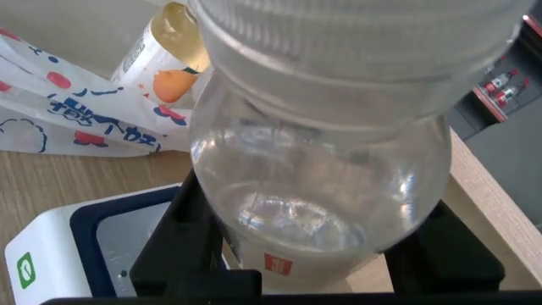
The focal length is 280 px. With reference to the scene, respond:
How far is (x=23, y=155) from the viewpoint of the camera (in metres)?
0.218

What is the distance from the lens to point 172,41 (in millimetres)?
237

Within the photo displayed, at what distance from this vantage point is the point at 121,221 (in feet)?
0.602

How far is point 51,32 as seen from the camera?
29.2cm

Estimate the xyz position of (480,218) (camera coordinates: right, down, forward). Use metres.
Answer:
(0.196, 0.064, 0.255)

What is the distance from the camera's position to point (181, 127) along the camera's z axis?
248mm

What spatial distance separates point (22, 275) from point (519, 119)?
2346mm

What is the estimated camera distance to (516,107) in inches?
67.43

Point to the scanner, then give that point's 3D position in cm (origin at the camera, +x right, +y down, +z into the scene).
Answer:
[96,246], at (-10.5, 5.8, 16.5)

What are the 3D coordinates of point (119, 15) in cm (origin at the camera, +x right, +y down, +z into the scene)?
(-17.8, -15.9, 32.4)

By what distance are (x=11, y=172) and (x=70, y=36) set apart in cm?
17.8

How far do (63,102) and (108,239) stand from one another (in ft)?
0.366

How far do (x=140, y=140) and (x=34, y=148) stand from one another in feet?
0.266

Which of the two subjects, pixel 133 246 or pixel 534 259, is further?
pixel 534 259

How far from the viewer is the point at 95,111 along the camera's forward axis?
21.4cm

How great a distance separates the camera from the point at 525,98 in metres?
1.692

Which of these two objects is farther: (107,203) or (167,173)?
(167,173)

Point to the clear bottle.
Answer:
(322, 169)

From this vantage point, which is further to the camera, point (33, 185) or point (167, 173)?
point (167, 173)
